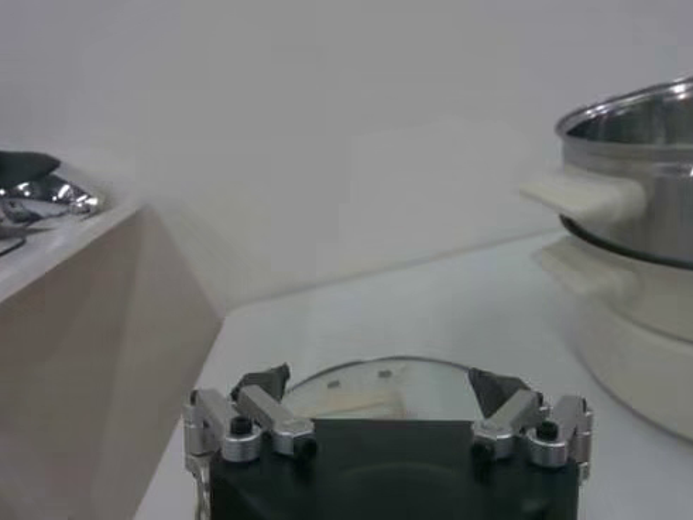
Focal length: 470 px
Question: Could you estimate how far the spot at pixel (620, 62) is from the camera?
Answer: ~61.1 cm.

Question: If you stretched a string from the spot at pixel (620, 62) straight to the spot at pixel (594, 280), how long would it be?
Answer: ~45.6 cm.

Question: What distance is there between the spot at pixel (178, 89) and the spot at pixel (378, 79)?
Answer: ~27.1 cm.

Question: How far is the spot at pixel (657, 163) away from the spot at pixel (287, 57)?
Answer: ~48.9 cm.

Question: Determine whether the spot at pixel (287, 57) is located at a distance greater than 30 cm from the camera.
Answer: Yes.

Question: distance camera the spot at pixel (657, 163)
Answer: ~25.7 cm.

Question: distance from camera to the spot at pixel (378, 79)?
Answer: ~62.5 cm.

